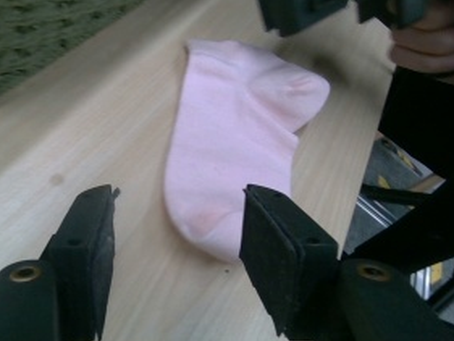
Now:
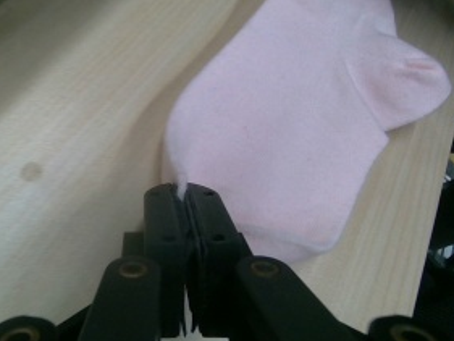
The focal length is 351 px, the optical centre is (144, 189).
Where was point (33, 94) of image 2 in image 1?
[59, 130]
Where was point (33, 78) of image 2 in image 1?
[59, 119]
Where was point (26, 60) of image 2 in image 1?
[55, 108]
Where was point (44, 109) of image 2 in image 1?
[66, 140]
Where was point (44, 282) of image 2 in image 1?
hidden
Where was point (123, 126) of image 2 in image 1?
[119, 154]
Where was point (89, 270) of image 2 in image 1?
hidden
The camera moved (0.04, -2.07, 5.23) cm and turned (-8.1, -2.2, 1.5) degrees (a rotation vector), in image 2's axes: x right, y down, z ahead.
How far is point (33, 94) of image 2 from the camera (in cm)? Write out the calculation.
Same point in image 1: (59, 130)
Lens distortion: small
Without the rotation = (59, 130) rotated by (8.1, 2.2, -1.5) degrees = (68, 80)
Shift in x = 68 - 33 = 35 px
Pixels from centre = 68 - 144 = -76 px
Depth = (focal length * move right - pixels from centre * move ahead) / shift = (351 * 0.04 - (-76) * 5.23) / 35 = (14.04 - (-397.48)) / 35 = 411.52 / 35 = 11.8 cm
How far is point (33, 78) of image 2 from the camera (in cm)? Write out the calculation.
Same point in image 1: (59, 119)
Lens distortion: small
Without the rotation = (59, 119) rotated by (8.1, 2.2, -1.5) degrees = (68, 69)
Shift in x = 68 - 33 = 35 px
Pixels from centre = 68 - 144 = -76 px
Depth = (focal length * move right - pixels from centre * move ahead) / shift = (351 * 0.04 - (-76) * 5.23) / 35 = (14.04 - (-397.48)) / 35 = 411.52 / 35 = 11.8 cm
